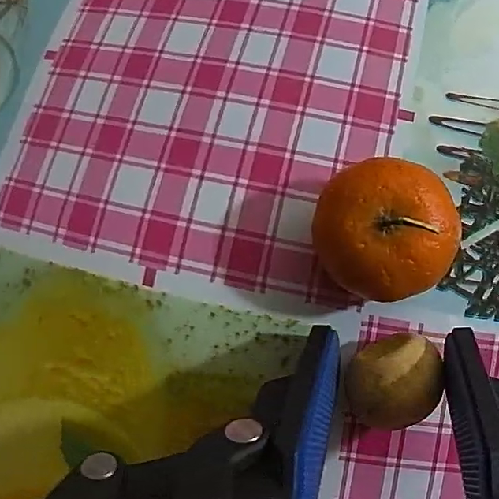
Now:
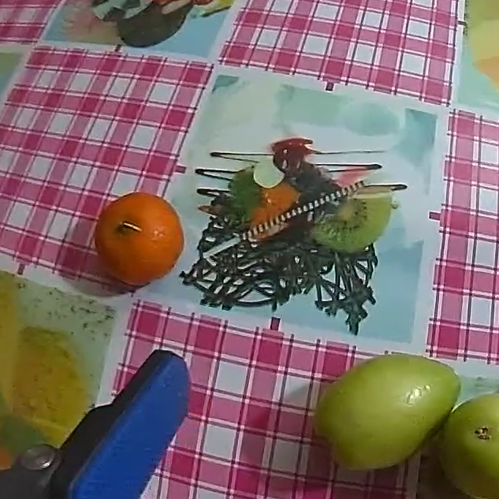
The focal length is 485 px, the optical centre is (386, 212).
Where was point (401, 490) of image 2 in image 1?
out of view
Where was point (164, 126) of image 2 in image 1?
[367, 49]
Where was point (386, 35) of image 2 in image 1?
out of view
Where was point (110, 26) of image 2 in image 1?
out of view
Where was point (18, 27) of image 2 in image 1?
out of view
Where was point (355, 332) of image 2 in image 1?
out of view
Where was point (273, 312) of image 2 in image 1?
out of view
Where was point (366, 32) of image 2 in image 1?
out of view
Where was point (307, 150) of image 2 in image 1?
out of view
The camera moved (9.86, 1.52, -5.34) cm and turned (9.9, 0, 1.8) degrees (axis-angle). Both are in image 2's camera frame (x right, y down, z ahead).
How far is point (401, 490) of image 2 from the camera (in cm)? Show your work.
Same point in image 1: out of view, so can't triangulate
Depth ≈ 16.4 cm
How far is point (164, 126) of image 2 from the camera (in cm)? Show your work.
Same point in image 1: (367, 49)
Lens distortion: too large to triangulate
Depth ≈ 21.1 cm
